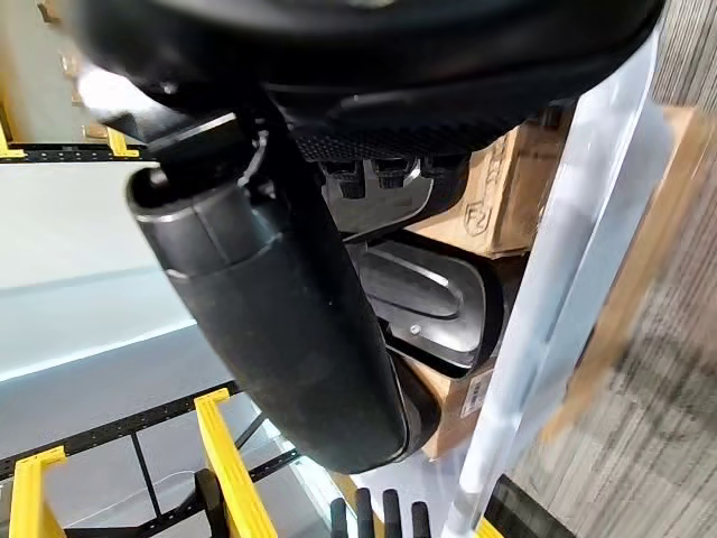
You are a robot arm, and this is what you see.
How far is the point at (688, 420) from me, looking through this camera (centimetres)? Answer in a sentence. Along the camera's viewing axis, the point at (688, 420) is 57.0 cm out.
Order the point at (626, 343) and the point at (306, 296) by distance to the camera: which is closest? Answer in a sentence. The nearer to the camera, of the point at (626, 343) and the point at (306, 296), is the point at (306, 296).
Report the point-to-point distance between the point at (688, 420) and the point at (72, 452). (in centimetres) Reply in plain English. Straight-line distance, the point at (688, 420) to the point at (72, 452): 131.2 cm.
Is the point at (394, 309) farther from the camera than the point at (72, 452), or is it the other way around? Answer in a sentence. Seen from the camera, of the point at (394, 309) and the point at (72, 452) the further one is the point at (72, 452).
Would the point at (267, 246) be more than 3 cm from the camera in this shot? yes
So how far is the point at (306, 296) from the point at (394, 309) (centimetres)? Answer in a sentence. The direct distance between the point at (306, 296) and the point at (394, 309) works out to 37.2 cm.
